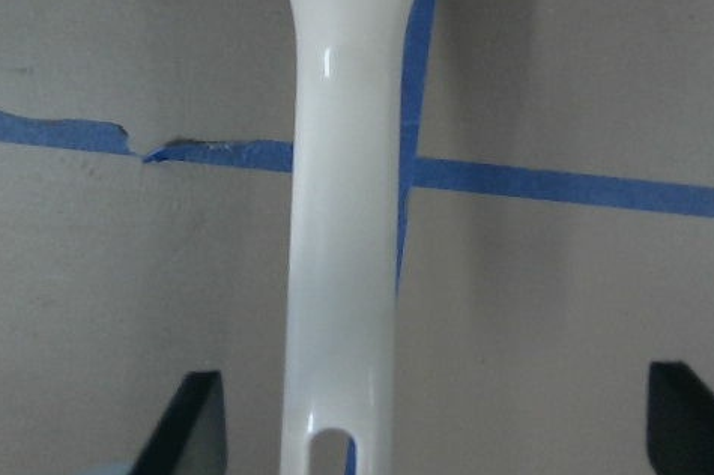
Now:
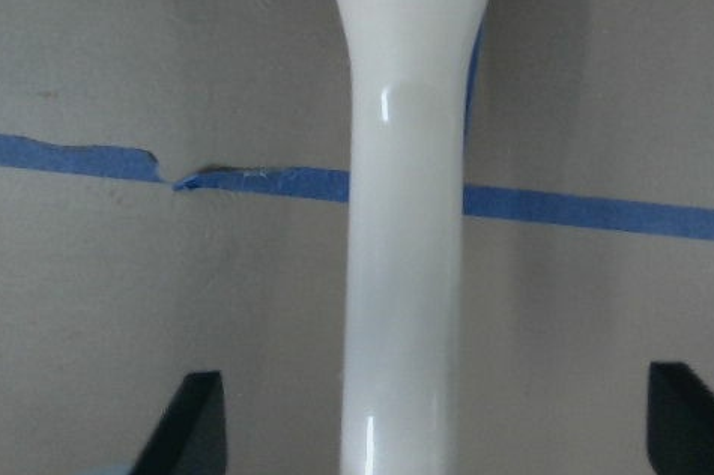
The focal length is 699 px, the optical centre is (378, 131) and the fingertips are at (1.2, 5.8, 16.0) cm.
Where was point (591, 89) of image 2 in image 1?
[539, 66]
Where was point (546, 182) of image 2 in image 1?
[498, 156]
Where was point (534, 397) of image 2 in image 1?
[491, 365]
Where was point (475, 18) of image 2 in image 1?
out of view
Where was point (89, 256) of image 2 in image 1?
[63, 226]
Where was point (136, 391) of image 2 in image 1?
[108, 359]
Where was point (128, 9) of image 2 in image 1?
out of view
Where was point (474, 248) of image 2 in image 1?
[429, 220]
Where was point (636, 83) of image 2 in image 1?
[581, 60]
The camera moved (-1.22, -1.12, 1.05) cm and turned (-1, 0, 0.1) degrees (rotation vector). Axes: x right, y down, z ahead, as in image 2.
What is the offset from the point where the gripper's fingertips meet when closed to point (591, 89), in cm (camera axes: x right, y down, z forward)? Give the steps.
Same point in image 1: (539, 66)
Lens distortion: small
With the camera's turn undone = (539, 66) rotated by (1, 0, -0.1) degrees = (539, 53)
Parallax in x = 539 - 591 = -52 px
Pixels from centre = 539 - 378 = 161 px
Depth = (focal length * move right - pixels from centre * move ahead) / parallax = (699 * (-1.22) - 161 * 1.05) / (-52) = (-852.78 - 169.05) / (-52) = -1021.83 / (-52) = 19.7 cm
Right of the camera = (x - centre x) * depth / focal length = (591 - 378) * 19.7 / 699 = 6.0 cm
Down from the camera = (y - centre y) * depth / focal length = (89 - 131) * 19.7 / 699 = -1.2 cm
Offset = (right, down, depth) - fingertips = (6.0, -1.2, 19.7) - (1.2, 5.8, 16.0) = (4.8, -7.0, 3.7) cm
Is that point where the fingertips would close? no
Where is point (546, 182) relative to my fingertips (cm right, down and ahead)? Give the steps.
Same point in image 1: (498, 156)
Lens distortion: small
With the camera's turn undone = (498, 156) rotated by (1, 0, -0.1) degrees = (498, 144)
Parallax in x = 498 - 546 = -48 px
Pixels from centre = 498 - 378 = 120 px
Depth = (focal length * move right - pixels from centre * move ahead) / parallax = (699 * (-1.22) - 120 * 1.05) / (-48) = (-852.78 - 126) / (-48) = -978.78 / (-48) = 20.4 cm
Right of the camera = (x - centre x) * depth / focal length = (546 - 378) * 20.4 / 699 = 4.9 cm
Down from the camera = (y - centre y) * depth / focal length = (182 - 131) * 20.4 / 699 = 1.5 cm
Offset = (right, down, depth) - fingertips = (4.9, 1.5, 20.4) - (1.2, 5.8, 16.0) = (3.7, -4.3, 4.4) cm
Is that point where the fingertips would close? no
